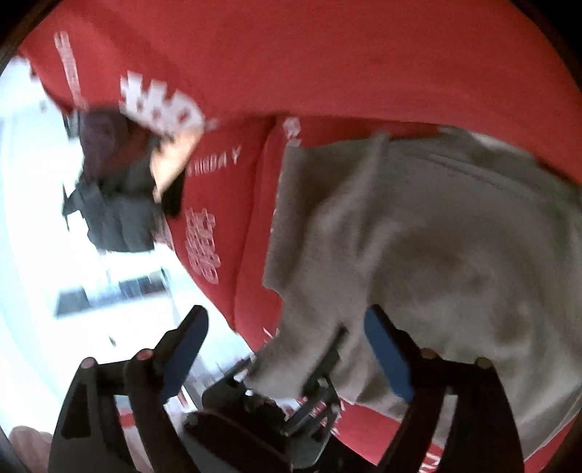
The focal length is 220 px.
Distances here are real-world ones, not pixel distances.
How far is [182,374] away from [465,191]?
221 mm

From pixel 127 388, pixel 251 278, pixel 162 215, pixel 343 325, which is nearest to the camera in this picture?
pixel 127 388

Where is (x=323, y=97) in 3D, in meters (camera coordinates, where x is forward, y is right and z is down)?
(0.145, 0.030, -0.117)

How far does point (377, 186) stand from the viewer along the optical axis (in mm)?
198

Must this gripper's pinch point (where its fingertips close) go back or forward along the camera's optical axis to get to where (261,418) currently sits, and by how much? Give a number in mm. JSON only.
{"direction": "forward", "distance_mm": 28}

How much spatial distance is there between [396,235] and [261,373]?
0.184 metres

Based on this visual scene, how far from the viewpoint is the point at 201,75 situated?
173 mm

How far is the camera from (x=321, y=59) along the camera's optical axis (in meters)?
0.096

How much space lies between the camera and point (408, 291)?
182 millimetres

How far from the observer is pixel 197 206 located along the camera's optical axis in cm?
53.9

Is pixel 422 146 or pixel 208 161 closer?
pixel 422 146

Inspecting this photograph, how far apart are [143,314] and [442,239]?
12.166 feet

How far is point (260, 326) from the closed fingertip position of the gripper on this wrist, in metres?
0.300

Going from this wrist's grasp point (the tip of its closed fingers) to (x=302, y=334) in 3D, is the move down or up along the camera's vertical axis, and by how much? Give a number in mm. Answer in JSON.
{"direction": "down", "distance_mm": 50}

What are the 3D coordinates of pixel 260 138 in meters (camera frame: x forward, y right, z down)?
(0.376, -0.045, -0.198)

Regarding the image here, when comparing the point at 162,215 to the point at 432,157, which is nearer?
the point at 432,157

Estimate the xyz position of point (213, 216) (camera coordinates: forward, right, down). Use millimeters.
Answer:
(488, -162, -71)

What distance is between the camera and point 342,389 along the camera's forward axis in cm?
21.5

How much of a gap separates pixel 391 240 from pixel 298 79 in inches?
6.24

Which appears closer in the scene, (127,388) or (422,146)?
(127,388)

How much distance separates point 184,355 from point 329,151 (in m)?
0.236

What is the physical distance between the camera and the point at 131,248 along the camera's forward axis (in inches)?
27.47

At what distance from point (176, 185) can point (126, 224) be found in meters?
0.248

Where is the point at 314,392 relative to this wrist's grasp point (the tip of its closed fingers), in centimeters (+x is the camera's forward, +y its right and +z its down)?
(5.5, 2.7, 10.4)

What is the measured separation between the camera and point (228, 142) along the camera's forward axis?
1.393 ft

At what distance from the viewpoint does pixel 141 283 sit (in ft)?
9.609

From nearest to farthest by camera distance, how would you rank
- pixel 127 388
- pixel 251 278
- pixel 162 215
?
pixel 127 388
pixel 251 278
pixel 162 215
